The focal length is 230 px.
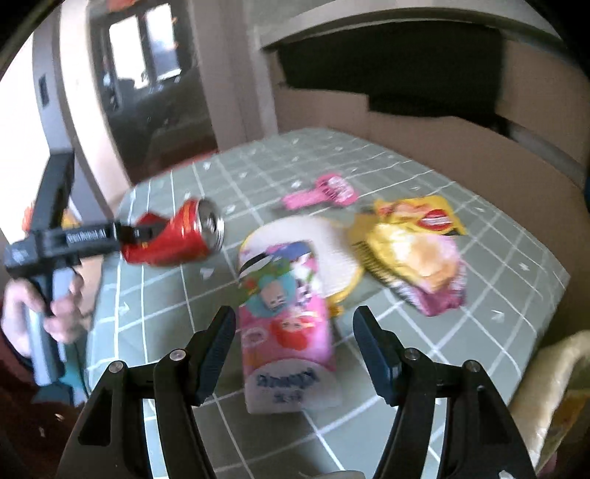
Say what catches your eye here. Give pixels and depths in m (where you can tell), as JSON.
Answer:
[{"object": "cream cushion", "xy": [553, 398]}, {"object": "small pink wrapper", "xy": [325, 192], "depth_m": 0.245}, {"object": "pink cartoon-printed packet", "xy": [288, 321], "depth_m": 0.125}, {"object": "yellow crumpled wrapper", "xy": [409, 251], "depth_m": 0.161}, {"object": "white round lid", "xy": [332, 251], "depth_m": 0.188}]

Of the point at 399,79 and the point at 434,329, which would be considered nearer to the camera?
the point at 434,329

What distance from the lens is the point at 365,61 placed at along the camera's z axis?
0.313 meters

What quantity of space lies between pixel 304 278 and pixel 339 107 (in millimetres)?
506

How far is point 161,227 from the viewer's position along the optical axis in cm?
19.4

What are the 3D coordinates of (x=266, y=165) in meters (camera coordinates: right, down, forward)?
(-0.046, -0.144, 0.368)

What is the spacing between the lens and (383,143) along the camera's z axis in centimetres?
40.9

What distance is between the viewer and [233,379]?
5.11 inches

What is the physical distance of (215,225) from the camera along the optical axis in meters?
0.201

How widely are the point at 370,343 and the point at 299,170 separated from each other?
0.303 meters

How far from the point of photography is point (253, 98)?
0.700m

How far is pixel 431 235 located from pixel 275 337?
142mm

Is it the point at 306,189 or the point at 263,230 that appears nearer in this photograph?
the point at 263,230

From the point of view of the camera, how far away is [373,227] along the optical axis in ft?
0.492

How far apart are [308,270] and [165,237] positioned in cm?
12.9

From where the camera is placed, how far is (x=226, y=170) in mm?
372

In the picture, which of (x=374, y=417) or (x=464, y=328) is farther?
(x=464, y=328)

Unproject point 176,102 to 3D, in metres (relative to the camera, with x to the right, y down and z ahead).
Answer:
(-0.799, -0.999, 1.148)
